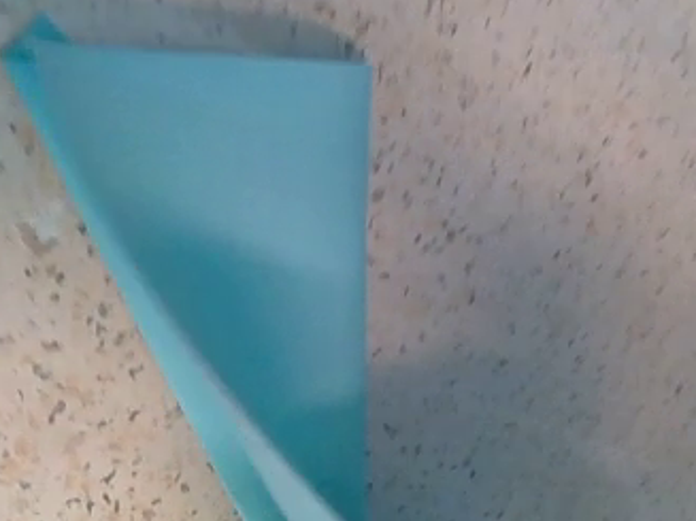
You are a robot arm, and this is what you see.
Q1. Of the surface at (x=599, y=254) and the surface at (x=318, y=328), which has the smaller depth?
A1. The surface at (x=318, y=328)

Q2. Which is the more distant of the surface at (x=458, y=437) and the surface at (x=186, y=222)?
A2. The surface at (x=458, y=437)

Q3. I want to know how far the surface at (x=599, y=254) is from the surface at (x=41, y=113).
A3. Approximately 18.3 cm

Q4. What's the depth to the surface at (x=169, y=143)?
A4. Approximately 16.7 cm

